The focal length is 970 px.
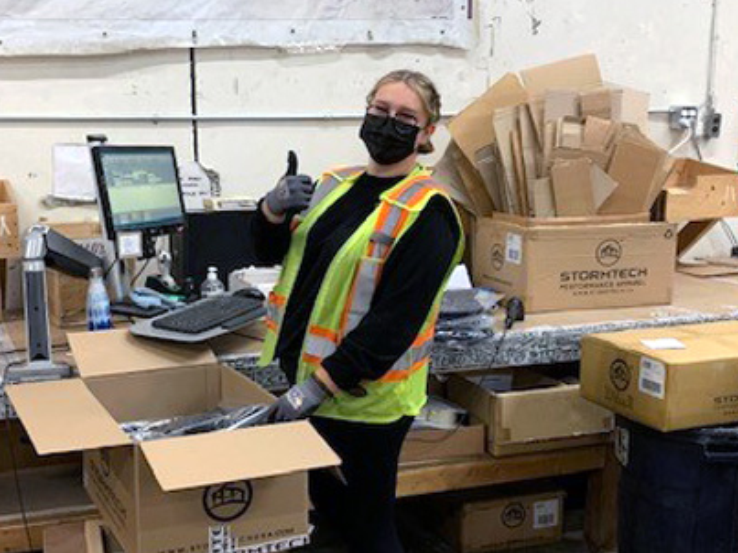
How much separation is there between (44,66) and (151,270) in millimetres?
768

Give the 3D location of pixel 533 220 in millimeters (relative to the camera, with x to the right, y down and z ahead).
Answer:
(528, -179, 3176)

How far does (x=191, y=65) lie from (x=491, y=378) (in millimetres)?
1485

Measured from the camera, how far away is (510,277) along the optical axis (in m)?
3.26

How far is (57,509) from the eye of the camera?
255cm

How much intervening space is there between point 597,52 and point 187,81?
1.67m

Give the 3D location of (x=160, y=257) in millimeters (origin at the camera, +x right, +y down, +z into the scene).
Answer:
(-624, -57, 2870)

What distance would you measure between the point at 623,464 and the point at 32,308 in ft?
5.53

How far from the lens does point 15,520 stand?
2488 mm

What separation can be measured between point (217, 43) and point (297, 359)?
1489 mm

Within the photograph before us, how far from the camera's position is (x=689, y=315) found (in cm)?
321

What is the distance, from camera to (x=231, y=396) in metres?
2.32

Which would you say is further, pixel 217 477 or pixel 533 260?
pixel 533 260

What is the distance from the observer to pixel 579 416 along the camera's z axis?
3043 millimetres

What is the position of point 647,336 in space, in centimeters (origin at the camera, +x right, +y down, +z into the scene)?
(79, 17, 283)

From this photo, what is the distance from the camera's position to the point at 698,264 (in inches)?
164

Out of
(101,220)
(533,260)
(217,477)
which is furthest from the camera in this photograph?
(533,260)

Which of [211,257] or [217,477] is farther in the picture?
[211,257]

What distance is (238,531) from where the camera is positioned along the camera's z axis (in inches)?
74.7

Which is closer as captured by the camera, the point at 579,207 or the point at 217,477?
the point at 217,477

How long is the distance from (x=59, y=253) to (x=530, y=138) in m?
1.63

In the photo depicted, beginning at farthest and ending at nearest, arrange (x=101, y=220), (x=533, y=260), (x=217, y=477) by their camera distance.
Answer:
(x=533, y=260) > (x=101, y=220) > (x=217, y=477)

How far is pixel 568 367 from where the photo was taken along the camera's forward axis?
326 centimetres
